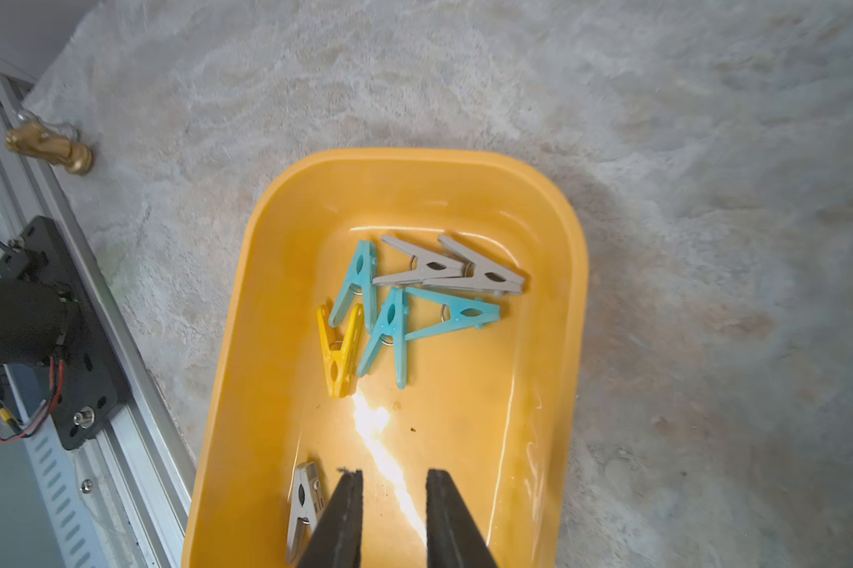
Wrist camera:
The sideways and vertical offset from the gripper's axis to the teal clothespin at [363, 266] is 0.022 m to the left and 0.004 m up.
The teal clothespin at [363, 266] lies ahead of the gripper tips, along the gripper axis, by 0.136 m.
The approach-axis offset between the TCP and the grey peg at [437, 266] is 0.129 m.
Aligning the claw with the grey peg at [437, 266] in the gripper's own frame takes 0.024 m to the right and 0.007 m up.
Lining my fingers up with the yellow clothespin at [339, 358] takes a sideways move of 0.036 m to the left.
